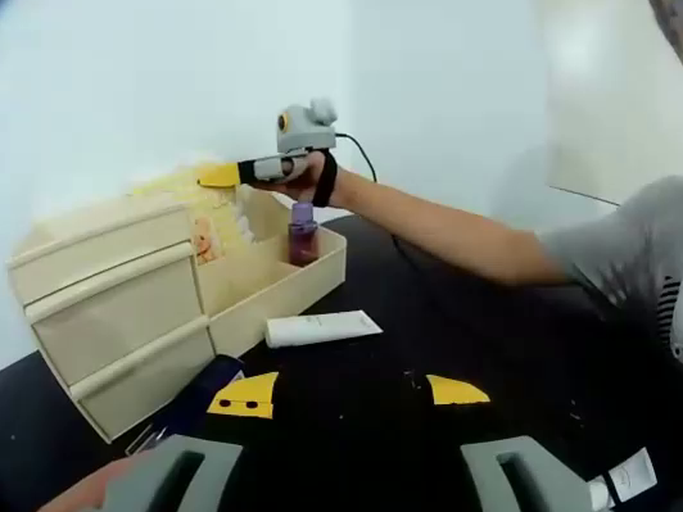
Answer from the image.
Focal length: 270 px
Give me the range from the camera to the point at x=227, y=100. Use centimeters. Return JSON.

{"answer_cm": 37.0}

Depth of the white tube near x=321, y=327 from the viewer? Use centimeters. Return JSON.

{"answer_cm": 25.1}

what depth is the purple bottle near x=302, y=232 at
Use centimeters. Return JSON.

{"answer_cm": 33.4}

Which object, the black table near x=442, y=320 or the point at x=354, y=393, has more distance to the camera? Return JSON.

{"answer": "black table near x=442, y=320"}

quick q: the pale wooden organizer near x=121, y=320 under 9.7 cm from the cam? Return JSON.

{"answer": false}

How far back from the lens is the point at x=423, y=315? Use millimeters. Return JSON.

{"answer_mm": 302}

